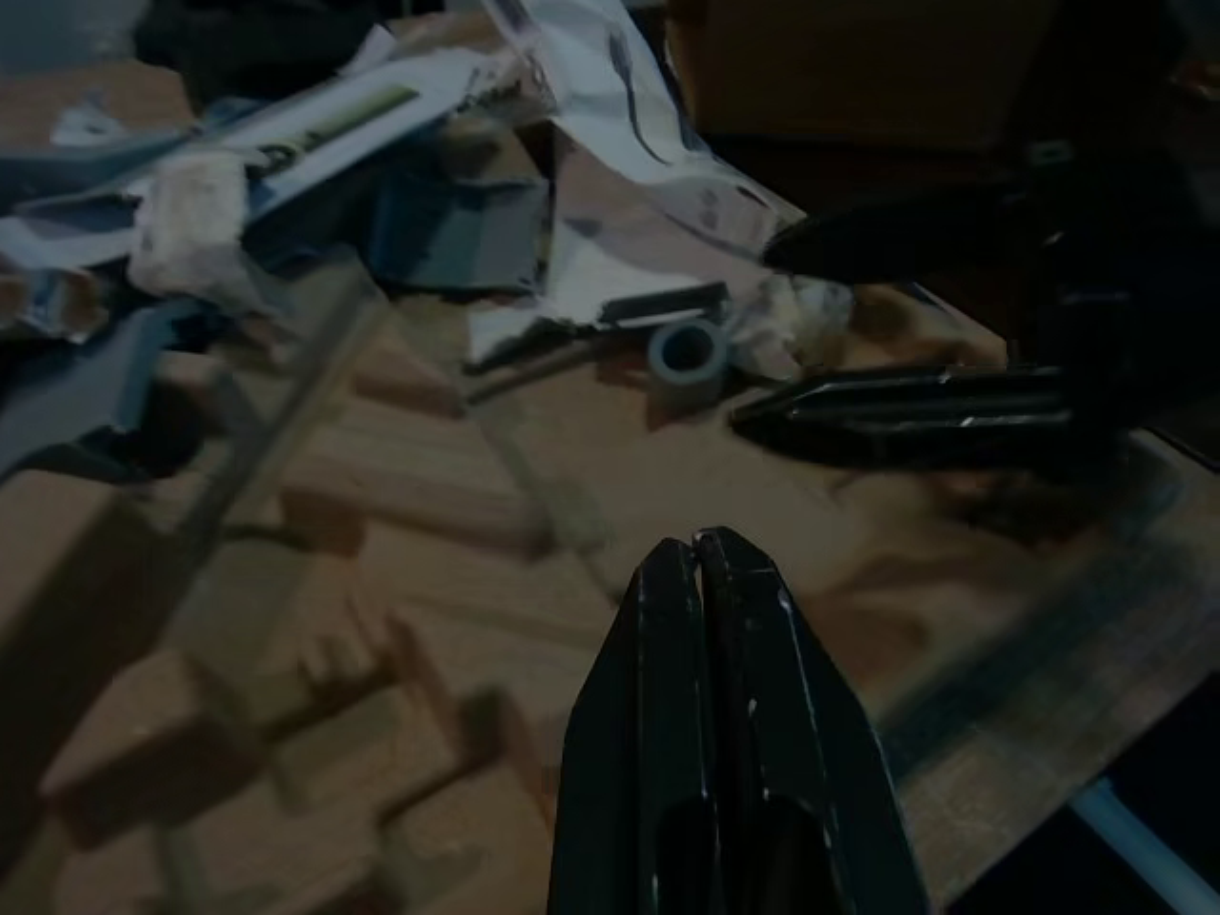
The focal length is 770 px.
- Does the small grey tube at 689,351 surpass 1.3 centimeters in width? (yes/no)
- yes
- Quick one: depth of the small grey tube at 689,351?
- 11.3 inches
